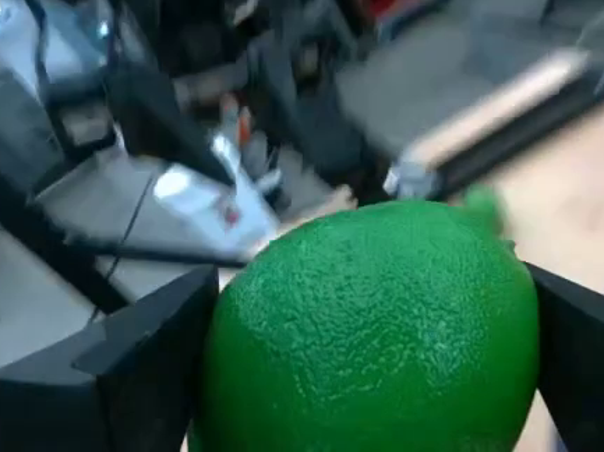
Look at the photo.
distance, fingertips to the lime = 34 mm.
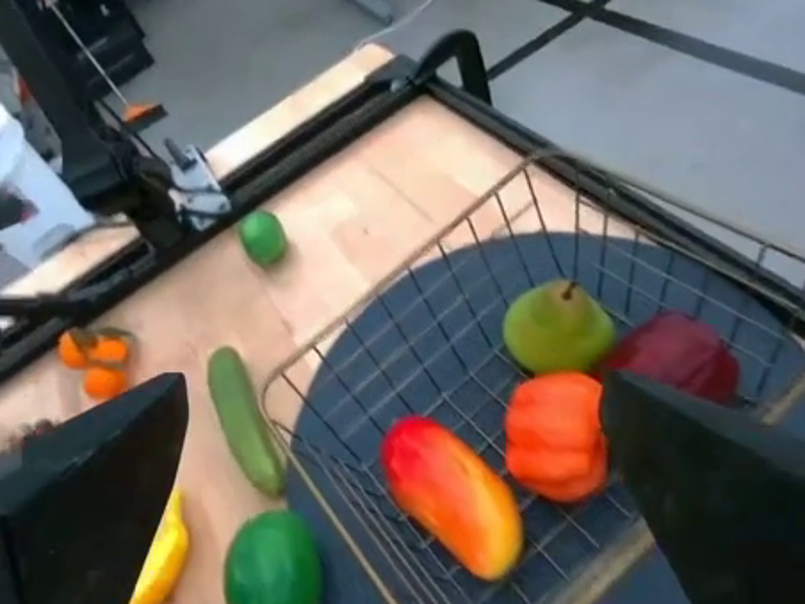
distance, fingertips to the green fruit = 311 mm.
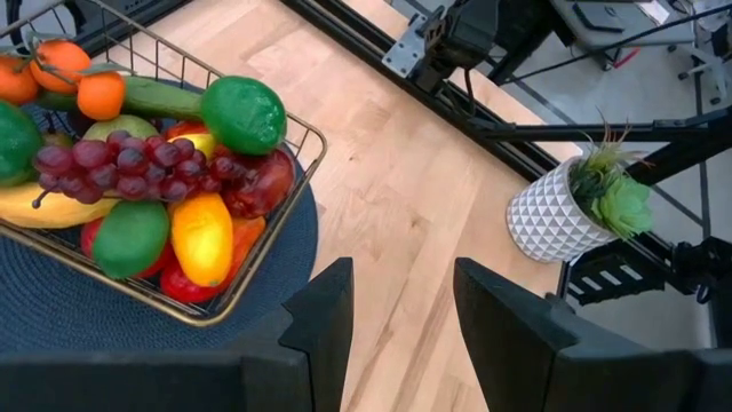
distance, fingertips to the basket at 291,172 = 295 mm.
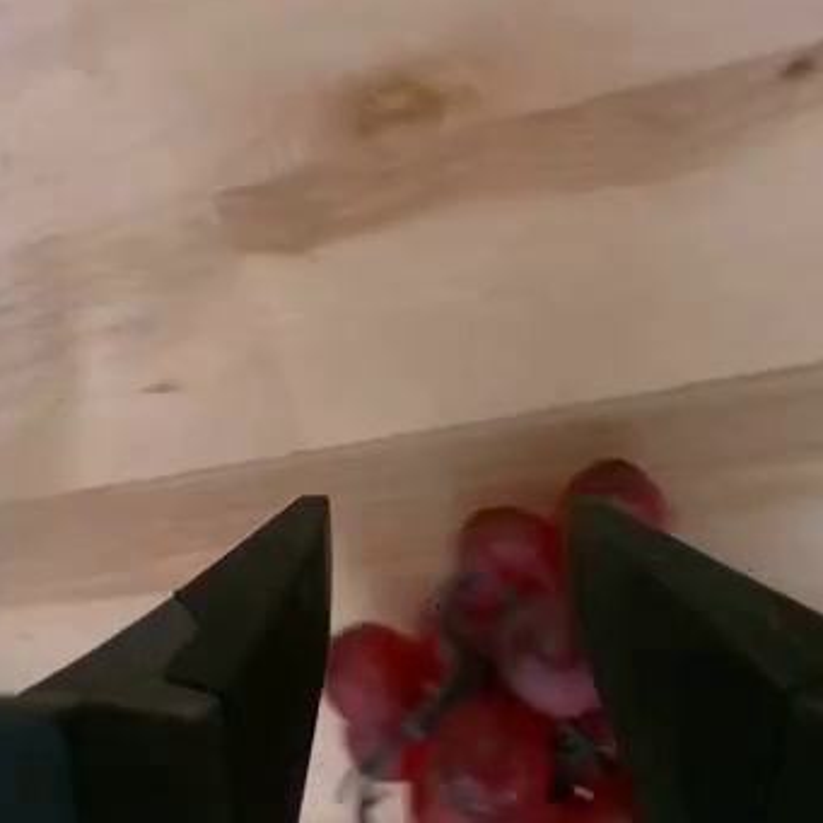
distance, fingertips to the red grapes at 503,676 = 29 mm.
